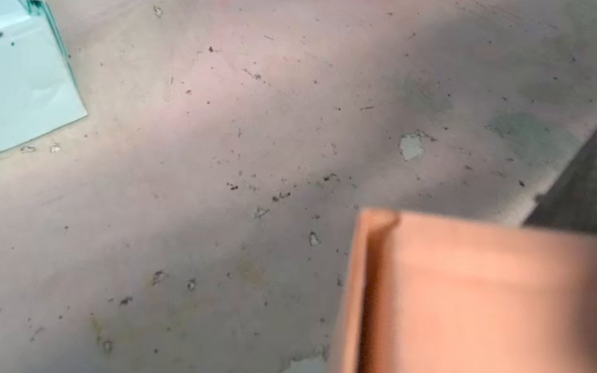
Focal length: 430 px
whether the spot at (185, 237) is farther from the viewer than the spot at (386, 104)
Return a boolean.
False
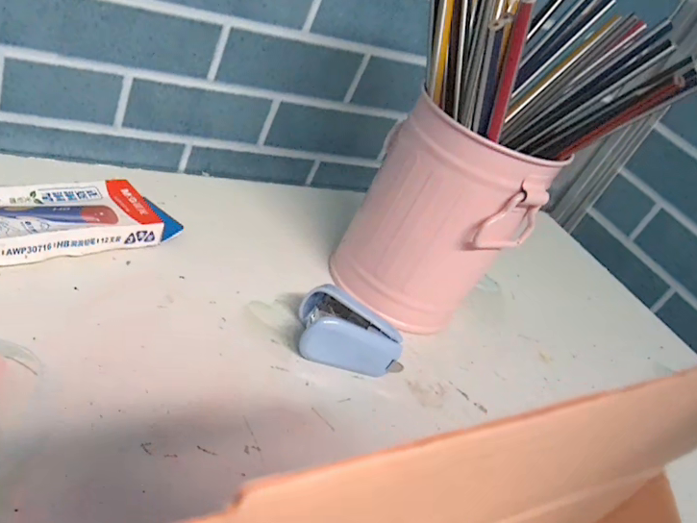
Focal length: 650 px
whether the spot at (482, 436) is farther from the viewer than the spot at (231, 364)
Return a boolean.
False
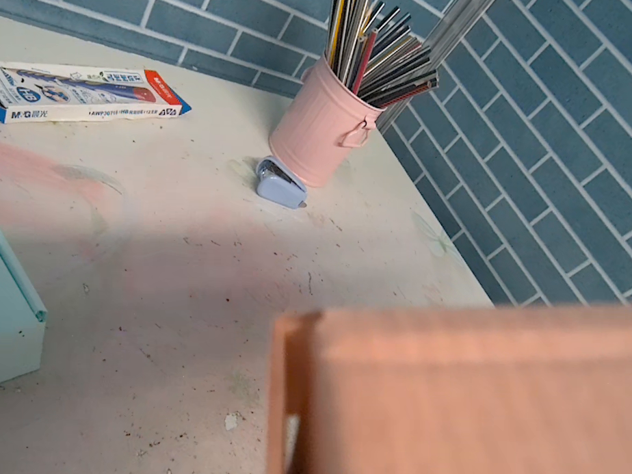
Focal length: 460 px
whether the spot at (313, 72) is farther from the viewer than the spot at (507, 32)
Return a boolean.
False
